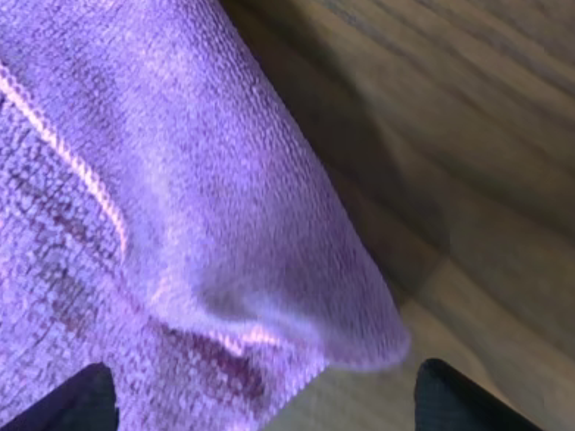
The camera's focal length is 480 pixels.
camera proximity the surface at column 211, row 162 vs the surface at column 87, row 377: the surface at column 87, row 377
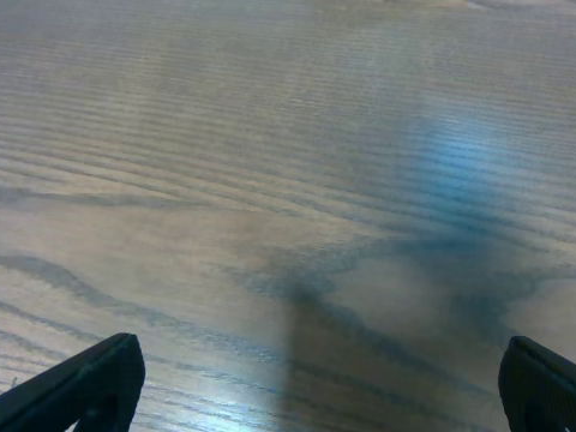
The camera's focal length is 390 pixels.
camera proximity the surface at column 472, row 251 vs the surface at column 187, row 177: the surface at column 472, row 251
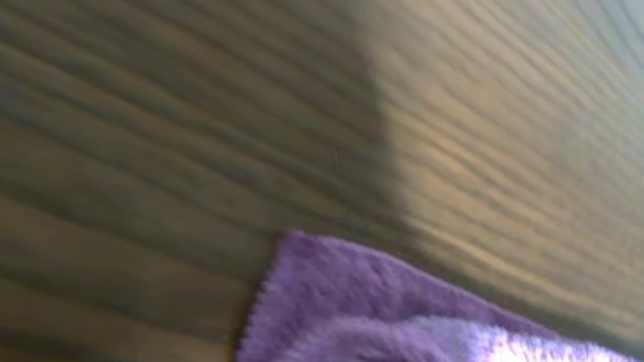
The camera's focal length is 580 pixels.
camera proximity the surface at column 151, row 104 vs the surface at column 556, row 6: the surface at column 151, row 104
